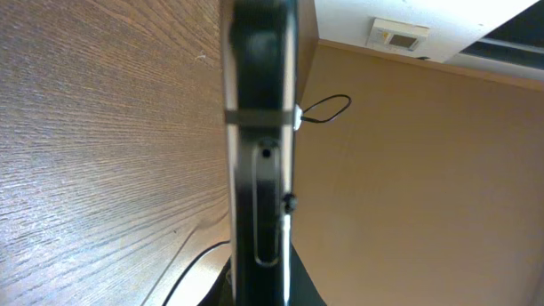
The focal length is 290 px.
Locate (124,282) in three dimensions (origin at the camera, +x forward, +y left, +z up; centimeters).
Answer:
(23.6, 12.2, -10.7)

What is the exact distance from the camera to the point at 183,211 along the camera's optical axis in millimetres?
308

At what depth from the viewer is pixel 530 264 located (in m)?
0.787

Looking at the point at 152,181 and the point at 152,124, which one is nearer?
the point at 152,124

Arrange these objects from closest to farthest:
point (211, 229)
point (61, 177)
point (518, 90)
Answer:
point (61, 177)
point (211, 229)
point (518, 90)

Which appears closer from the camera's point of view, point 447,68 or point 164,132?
point 164,132

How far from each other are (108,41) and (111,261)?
154mm

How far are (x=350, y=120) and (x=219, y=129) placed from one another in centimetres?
63.5

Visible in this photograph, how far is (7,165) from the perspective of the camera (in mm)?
123

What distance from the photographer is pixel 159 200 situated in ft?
0.829

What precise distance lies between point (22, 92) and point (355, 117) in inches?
33.49

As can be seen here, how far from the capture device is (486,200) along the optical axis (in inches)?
31.85

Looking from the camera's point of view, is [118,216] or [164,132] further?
[164,132]

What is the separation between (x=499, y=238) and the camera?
31.56 inches

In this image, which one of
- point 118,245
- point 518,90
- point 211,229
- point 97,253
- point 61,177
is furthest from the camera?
point 518,90

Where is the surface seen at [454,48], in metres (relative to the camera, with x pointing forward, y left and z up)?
(0.705, -0.449, 0.257)

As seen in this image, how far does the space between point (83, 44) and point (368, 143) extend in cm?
82.9

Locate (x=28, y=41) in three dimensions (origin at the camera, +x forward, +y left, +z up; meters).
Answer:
(0.118, 0.101, 0.046)

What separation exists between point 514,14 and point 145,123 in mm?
630

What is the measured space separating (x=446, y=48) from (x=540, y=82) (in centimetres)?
31.9

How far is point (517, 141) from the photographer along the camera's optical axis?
79.8 centimetres

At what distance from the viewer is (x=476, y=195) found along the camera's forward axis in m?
0.814

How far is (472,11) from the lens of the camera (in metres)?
0.524
